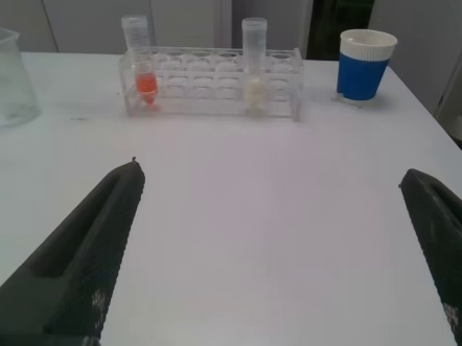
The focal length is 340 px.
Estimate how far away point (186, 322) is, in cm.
23.8
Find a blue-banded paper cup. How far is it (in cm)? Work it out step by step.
Position in the image: (366, 45)
Edge pixels: (364, 101), (369, 30)
Apparent size = sqrt((369 - 364)**2 + (101 - 30)**2) = 71 px
Real size ~ 10.2 cm
Distance = focal length * real size / apparent size = 340 * 10.2 / 71 = 48.8 cm
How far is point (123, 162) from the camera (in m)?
0.38
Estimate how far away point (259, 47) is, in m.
0.43
